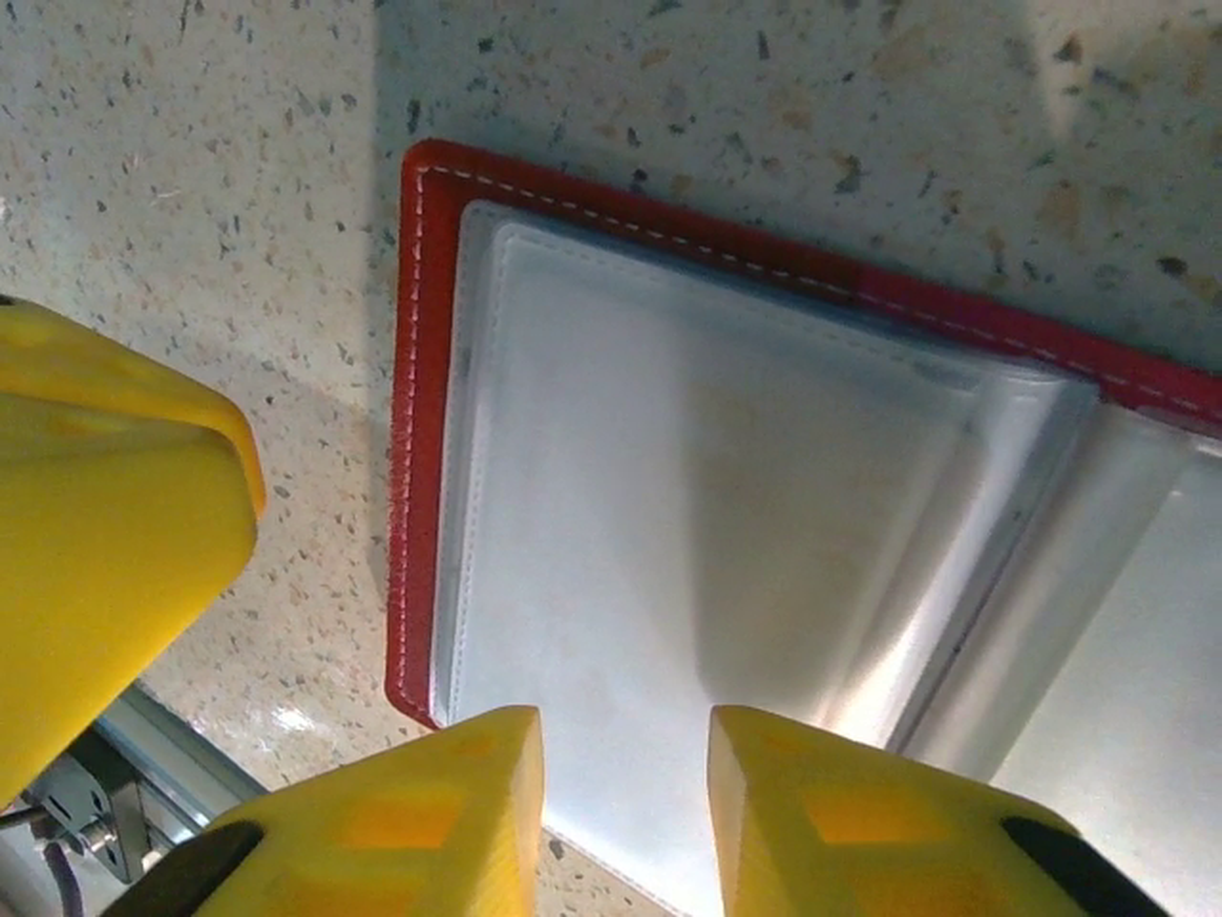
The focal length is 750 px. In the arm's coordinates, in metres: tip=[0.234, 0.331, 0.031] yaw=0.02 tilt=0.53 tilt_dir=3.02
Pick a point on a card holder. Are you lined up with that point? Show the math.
Card holder: pixel (800, 629)
Where the gripper would land: (655, 706)
Gap right in the image ≈ 0.018 m
Gap up in the image ≈ 0.019 m
Image right, in the arm's axes = (cos(yaw), sin(yaw)) = (cos(0.02), sin(0.02)) = (1.000, 0.020)
Image up, in the arm's axes = (-sin(yaw), cos(yaw)) = (-0.020, 1.000)
Move = gap right × image right + gap up × image up = 0.018 × (1.000, 0.020) + 0.019 × (-0.020, 1.000) = (0.018, 0.019) m
Goal = tip + move = (0.234, 0.331) + (0.018, 0.019) = (0.252, 0.350) m
Length of the move = √(0.018² + 0.019²) = 0.026 m
Lined up (within 0.02 m)? 0.026 ≥ 0.02, so no
